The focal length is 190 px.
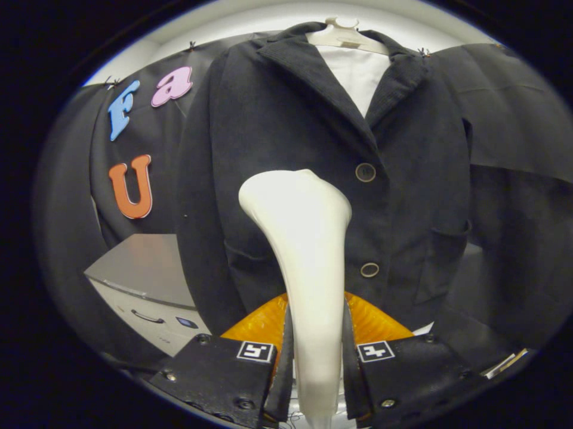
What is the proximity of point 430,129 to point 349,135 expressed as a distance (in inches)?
5.07

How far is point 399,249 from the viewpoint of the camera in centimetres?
20.1

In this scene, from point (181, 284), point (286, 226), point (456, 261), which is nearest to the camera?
point (286, 226)

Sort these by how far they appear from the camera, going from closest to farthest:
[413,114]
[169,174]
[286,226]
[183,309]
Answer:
[286,226], [413,114], [183,309], [169,174]

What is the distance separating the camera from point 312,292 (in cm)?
11.0

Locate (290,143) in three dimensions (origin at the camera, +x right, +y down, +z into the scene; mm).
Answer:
(2, -79, 177)

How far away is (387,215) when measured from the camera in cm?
18.6

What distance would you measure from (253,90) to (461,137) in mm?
296

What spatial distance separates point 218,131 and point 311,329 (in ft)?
0.73

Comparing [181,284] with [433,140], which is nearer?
[433,140]

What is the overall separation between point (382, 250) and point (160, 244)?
55.1 centimetres

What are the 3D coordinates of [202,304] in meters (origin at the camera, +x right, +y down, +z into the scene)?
(-0.118, 0.133, 0.211)

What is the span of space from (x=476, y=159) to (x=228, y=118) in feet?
2.60

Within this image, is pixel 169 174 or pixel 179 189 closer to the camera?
pixel 179 189

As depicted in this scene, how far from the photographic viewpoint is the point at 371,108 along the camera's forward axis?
16.6 cm

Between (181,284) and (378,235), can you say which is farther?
(181,284)

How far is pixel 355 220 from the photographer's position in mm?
188

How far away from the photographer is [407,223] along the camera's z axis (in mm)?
196

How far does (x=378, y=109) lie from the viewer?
16.5 cm

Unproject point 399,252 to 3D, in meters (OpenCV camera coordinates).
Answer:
(0.135, 0.054, 0.202)

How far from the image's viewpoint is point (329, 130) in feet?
0.56

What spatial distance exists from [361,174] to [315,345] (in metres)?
0.17

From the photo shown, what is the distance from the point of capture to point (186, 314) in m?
0.25
